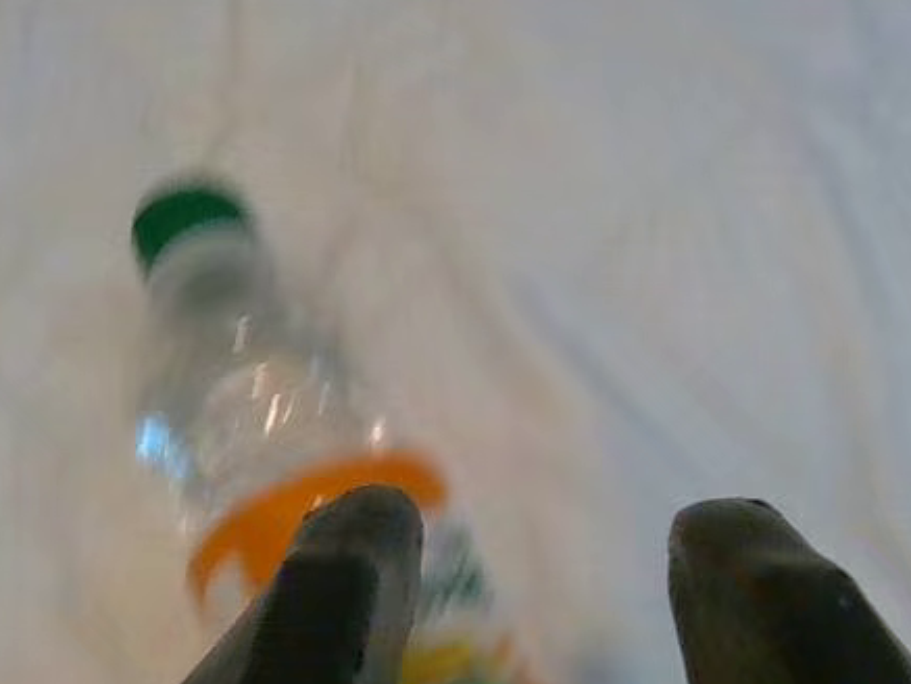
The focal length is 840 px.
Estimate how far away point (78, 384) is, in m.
0.232
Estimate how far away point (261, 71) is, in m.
0.290
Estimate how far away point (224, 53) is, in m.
0.294
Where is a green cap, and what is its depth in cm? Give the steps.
Position in the image: (188, 217)
Edge pixels: (131, 243), (233, 196)
Size in pixels = √((233 − 131)² + (243 − 196)²) = 112 px
Physical size ≈ 2.8 cm
Distance = focal length × physical size ÷ size in pixels = 840 × 2.8 ÷ 112 = 21.0 cm
